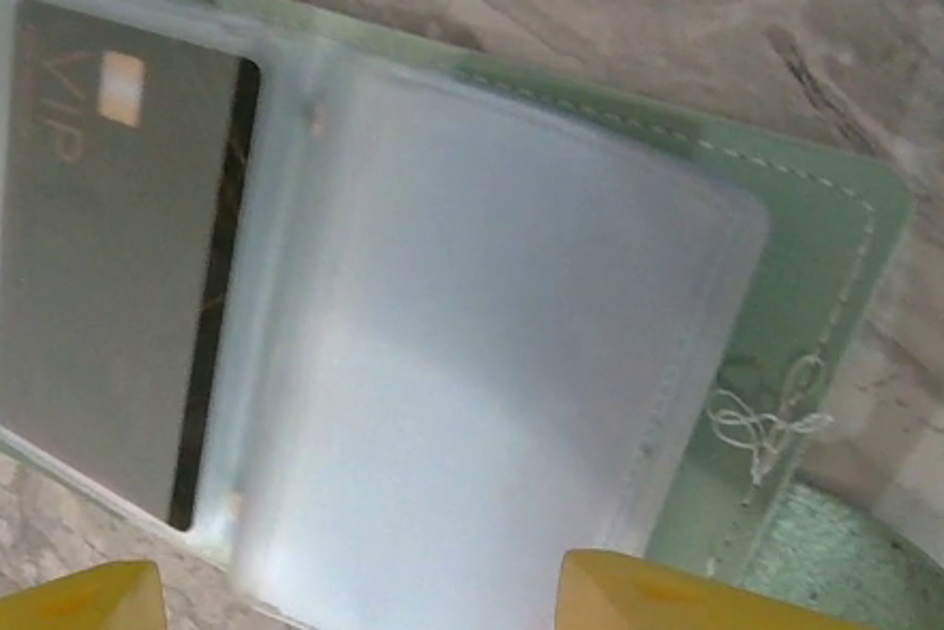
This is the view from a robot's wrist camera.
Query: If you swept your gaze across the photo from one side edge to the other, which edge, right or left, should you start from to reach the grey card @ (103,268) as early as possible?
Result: left
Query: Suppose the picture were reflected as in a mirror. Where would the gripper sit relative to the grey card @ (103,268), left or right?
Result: left
